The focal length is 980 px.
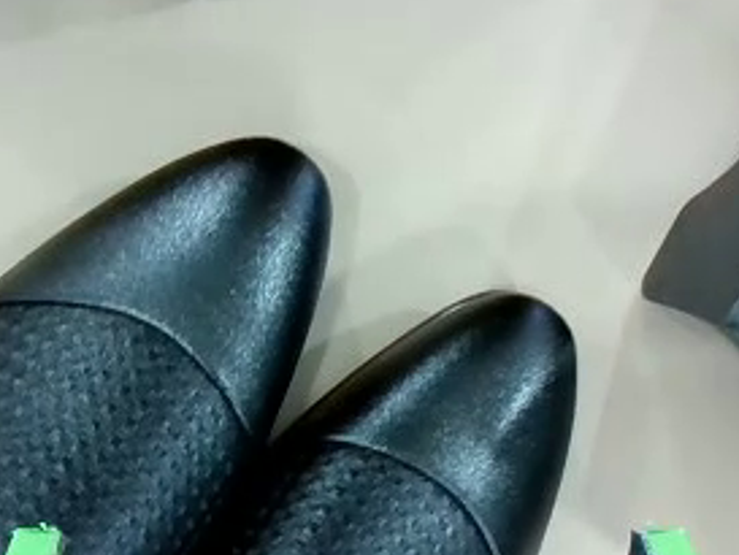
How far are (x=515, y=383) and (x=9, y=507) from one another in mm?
127

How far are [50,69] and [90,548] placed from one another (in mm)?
146

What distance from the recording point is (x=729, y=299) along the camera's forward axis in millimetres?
248

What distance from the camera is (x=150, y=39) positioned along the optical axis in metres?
0.280

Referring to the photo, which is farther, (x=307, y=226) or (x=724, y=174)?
(x=724, y=174)

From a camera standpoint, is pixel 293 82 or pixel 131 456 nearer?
pixel 131 456

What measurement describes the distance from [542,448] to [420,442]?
0.117ft

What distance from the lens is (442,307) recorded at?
28.7cm

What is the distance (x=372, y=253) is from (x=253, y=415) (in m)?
0.073

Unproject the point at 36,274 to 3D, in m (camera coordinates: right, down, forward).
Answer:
(-0.081, -0.001, 0.231)

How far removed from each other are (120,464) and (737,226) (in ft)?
0.597

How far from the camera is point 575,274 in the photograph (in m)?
0.298

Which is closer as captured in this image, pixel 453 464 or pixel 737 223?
pixel 453 464

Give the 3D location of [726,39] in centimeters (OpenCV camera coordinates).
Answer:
(12.7, -8.4, 32.5)

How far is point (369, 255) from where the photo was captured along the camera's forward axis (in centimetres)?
28.5

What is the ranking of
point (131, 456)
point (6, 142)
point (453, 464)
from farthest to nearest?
point (6, 142)
point (453, 464)
point (131, 456)

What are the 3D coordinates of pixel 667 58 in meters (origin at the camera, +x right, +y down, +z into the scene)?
(0.102, -0.074, 0.318)

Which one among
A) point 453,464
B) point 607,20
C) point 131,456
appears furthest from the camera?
point 607,20

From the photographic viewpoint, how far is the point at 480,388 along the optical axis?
0.802 feet

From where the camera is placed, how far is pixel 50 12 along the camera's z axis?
275 mm

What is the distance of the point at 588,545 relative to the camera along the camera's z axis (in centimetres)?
28.6

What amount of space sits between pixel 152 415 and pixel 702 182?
19.9 cm

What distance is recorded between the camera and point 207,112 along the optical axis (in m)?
0.281
